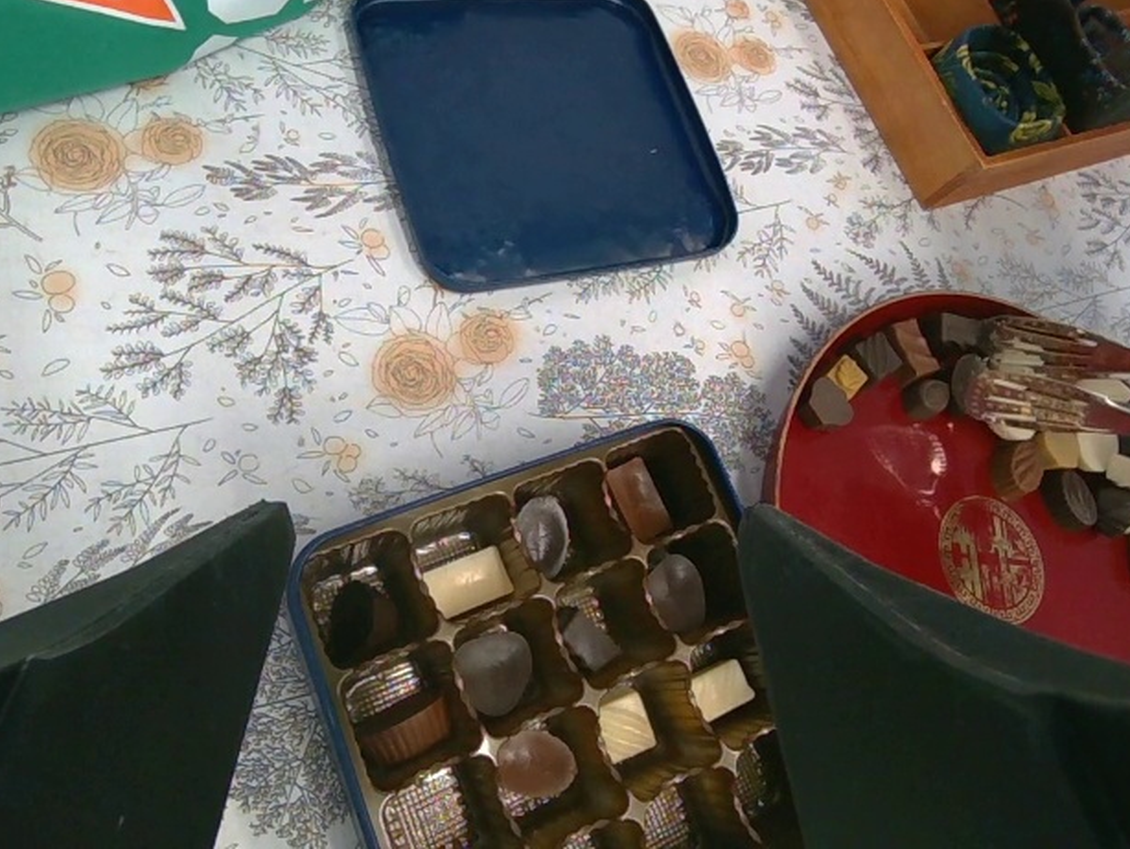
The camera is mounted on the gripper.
**Mirror this picture across its horizontal midline: is the wooden divided tray at (893, 10) now right or left of centre?**
right

**A person stands in front of the camera, facing it. Which of their hands, left or right, is farther from the wooden divided tray at (893, 10)?**
right

**If a hook dragged the red plate at (882, 479) horizontally until it lined up with the picture's centre, would it move right or left?**
left

**Pulling the red plate at (882, 479) to centre it in the picture: is the trailing edge its left or right side?**
right

